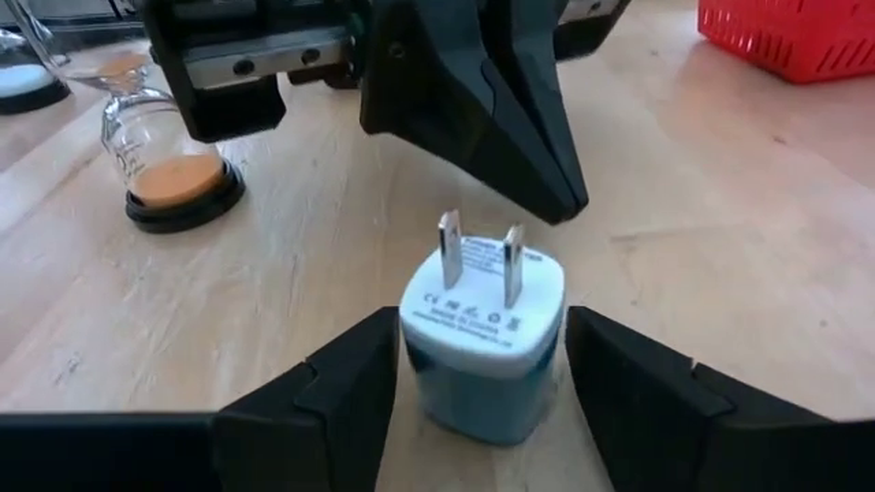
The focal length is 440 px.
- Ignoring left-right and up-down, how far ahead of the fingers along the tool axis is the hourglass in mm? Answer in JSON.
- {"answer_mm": 77}
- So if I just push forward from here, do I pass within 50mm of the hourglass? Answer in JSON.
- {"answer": false}
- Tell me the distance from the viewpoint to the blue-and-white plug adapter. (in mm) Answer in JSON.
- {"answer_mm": 79}
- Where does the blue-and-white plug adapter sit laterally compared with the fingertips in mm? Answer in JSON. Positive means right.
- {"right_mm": -3}
